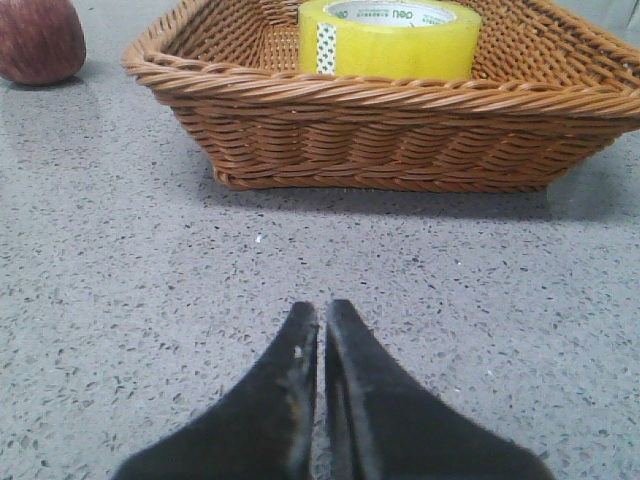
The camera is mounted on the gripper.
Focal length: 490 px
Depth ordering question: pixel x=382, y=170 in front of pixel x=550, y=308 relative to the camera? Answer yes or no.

No.

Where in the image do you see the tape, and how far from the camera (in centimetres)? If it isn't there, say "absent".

x=389, y=38, 26.1 cm

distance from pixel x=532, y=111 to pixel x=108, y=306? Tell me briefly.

Taking depth into account, pixel x=532, y=111 and pixel x=108, y=306 are 17.6 cm apart.

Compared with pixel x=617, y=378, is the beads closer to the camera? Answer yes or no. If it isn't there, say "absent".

absent

